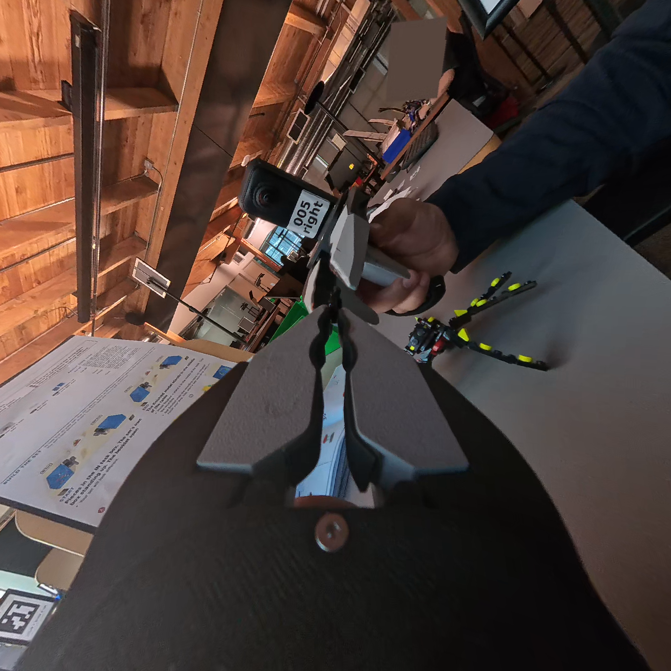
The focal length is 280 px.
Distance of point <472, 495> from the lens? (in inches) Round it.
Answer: Somewhere near 2 inches.
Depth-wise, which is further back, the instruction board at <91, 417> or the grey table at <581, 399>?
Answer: I think the instruction board.
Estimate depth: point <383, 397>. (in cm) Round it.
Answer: Looks like 8 centimeters.
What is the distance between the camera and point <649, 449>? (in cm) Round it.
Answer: That's 12 centimeters.
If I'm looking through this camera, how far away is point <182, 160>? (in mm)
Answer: 4013 millimeters.
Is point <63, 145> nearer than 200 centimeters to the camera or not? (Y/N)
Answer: N.
